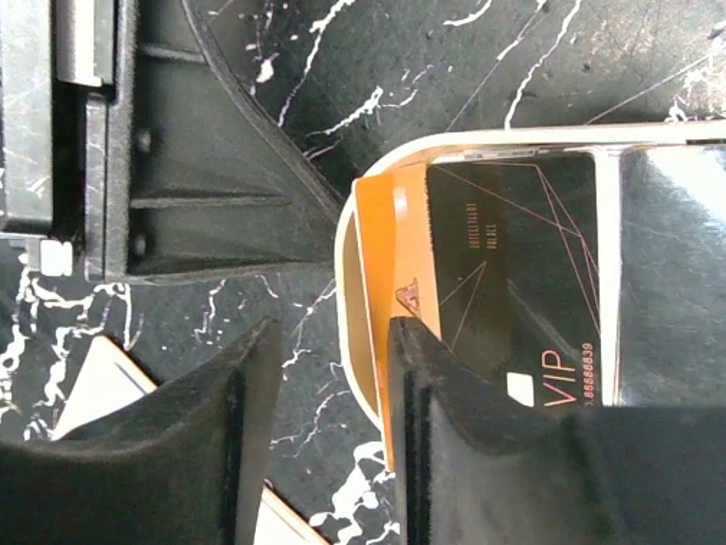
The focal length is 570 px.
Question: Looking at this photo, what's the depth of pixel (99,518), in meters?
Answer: 0.049 m.

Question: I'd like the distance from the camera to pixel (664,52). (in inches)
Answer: 6.3 in, roughly.

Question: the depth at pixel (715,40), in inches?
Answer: About 6.1 in from the camera.

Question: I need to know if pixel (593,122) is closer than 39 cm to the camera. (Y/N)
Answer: Y

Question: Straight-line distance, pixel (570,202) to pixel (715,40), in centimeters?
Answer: Best guess: 6.4 cm.

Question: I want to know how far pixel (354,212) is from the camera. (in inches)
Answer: I'd say 6.6 in.

